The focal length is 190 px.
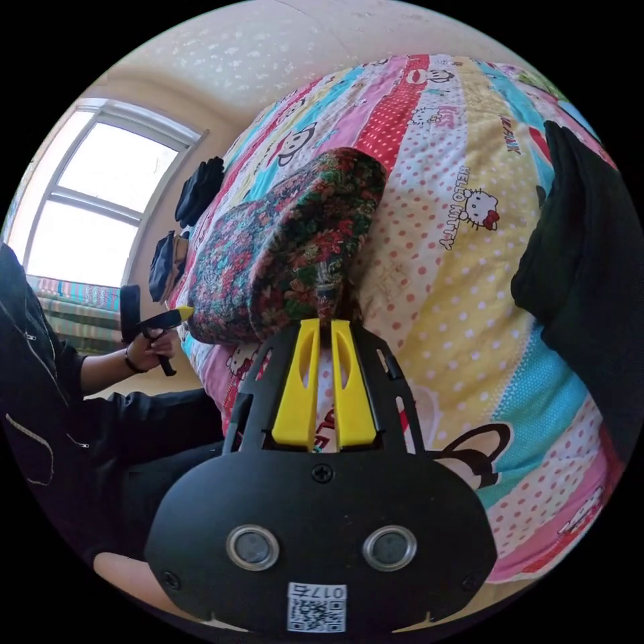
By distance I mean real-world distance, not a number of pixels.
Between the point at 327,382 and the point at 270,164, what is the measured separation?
1.896ft

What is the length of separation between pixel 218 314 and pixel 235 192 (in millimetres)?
537

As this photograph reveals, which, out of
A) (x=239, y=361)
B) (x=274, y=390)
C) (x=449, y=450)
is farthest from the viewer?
(x=239, y=361)

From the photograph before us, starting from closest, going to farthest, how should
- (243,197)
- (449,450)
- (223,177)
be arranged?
(449,450) < (243,197) < (223,177)

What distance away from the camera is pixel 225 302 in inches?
8.65

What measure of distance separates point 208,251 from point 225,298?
147 mm

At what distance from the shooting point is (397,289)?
0.18 meters

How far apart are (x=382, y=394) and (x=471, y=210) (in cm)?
21.9

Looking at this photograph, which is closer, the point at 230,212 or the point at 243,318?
the point at 243,318

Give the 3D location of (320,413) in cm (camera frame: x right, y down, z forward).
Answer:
(-0.3, 9.4, 19.6)

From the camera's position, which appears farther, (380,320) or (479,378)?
(380,320)

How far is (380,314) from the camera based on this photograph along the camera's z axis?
190mm

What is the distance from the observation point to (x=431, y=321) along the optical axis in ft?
0.53

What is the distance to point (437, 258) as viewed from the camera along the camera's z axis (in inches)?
6.36

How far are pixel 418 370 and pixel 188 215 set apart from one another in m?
1.14

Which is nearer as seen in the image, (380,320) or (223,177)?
(380,320)

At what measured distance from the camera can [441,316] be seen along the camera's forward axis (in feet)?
0.51

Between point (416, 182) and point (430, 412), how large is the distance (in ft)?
0.90

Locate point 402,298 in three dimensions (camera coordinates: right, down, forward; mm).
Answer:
(79, -30, 179)

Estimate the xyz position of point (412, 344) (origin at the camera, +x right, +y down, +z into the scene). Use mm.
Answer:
(85, 15, 168)

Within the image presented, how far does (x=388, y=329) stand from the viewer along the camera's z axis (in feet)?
0.60

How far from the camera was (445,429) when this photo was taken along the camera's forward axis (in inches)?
5.16

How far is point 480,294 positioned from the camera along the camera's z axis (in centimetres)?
13.6
